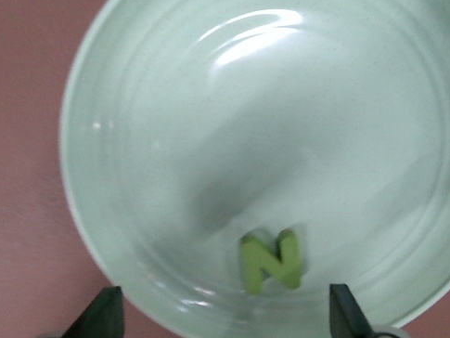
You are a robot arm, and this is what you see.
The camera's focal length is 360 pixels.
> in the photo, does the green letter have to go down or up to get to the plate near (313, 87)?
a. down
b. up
b
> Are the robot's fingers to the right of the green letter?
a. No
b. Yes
a
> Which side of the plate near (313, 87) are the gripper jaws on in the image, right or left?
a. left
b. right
a
